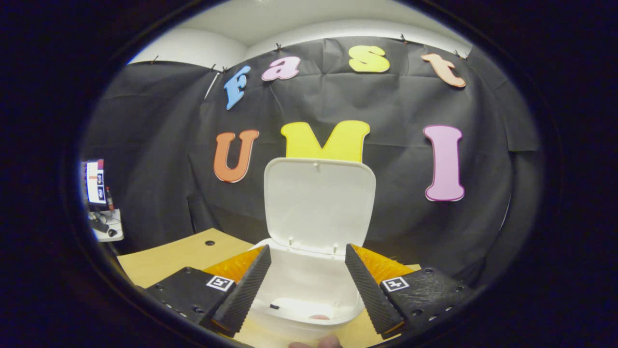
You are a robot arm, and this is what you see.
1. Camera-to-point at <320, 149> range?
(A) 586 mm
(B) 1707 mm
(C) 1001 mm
(A) 586 mm
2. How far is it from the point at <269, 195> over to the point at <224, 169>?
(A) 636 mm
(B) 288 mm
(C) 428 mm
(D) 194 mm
(A) 636 mm
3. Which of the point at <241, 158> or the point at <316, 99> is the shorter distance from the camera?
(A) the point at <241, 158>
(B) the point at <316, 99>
(B) the point at <316, 99>
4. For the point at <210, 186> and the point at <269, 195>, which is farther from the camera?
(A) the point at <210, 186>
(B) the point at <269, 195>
(A) the point at <210, 186>
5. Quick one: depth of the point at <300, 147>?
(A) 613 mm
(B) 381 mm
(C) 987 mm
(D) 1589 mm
(A) 613 mm
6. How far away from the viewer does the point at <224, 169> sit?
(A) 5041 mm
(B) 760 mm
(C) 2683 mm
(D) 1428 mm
(B) 760 mm
